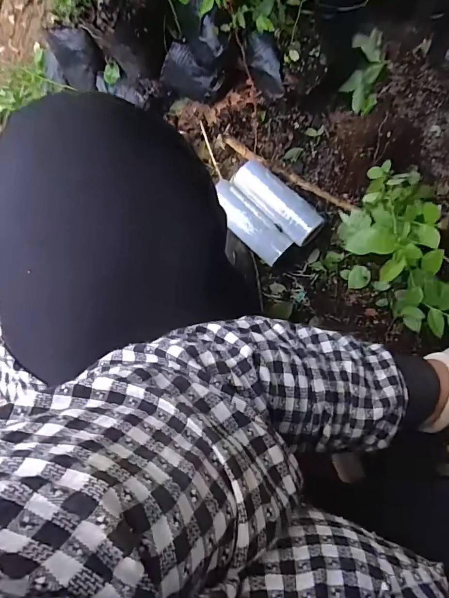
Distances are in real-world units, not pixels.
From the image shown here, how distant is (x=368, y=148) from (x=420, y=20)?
187 millimetres

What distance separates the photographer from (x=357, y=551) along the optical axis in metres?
0.185

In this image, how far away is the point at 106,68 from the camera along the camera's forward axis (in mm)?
645

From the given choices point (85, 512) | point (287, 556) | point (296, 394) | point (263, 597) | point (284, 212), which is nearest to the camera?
point (85, 512)

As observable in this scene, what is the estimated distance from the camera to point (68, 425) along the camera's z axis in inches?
6.00

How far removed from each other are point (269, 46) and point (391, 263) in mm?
360

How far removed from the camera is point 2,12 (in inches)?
31.23

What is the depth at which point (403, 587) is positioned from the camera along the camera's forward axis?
0.544 feet

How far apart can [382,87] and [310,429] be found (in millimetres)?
529

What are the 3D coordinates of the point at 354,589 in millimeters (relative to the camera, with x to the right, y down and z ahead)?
(55, 122, 163)

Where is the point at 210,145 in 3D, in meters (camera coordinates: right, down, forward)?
(-0.024, -0.266, 0.673)

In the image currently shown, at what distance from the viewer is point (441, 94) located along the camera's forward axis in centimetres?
53.9

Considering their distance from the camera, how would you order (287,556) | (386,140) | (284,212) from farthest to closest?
(284,212), (386,140), (287,556)

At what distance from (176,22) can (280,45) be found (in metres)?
0.171

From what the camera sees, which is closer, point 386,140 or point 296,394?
point 296,394

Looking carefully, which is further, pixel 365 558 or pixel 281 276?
pixel 281 276

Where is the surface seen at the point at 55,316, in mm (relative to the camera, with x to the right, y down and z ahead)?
(-133, 14, 305)

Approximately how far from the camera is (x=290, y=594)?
0.152 m

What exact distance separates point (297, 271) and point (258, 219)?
0.357 feet

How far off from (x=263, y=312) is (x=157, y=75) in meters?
0.423

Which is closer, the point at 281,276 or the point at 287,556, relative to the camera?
the point at 287,556

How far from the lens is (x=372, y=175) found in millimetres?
489

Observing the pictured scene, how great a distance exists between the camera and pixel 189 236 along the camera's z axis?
334mm
